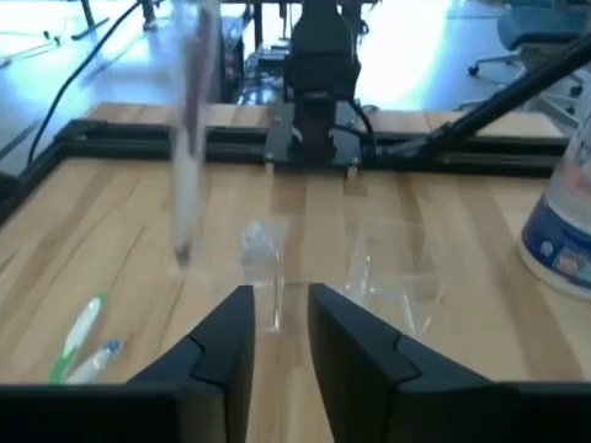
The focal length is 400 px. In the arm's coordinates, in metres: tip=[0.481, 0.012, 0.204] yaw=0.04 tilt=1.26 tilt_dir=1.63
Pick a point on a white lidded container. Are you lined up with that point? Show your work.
White lidded container: pixel (590, 185)
Where the gripper would land if lowered straight down: below the image
Error right in the image ≈ 0.250 m
Error up in the image ≈ 0.186 m
Image right, in the arm's axes = (cos(yaw), sin(yaw)) = (cos(0.04), sin(0.04)) = (0.999, 0.040)
Image up, in the arm's axes = (-sin(yaw), cos(yaw)) = (-0.040, 0.999)
Move = error right · image right + error up · image up = 0.250 · (0.999, 0.040) + 0.186 · (-0.040, 0.999) = (0.242, 0.196) m
Goal = tip + move = (0.481, 0.012) + (0.242, 0.196) = (0.723, 0.208) m
Length of the move = √(0.242² + 0.196²) = 0.311 m
Lined up (within 0.02 m)? 0.311 ≥ 0.02, so no
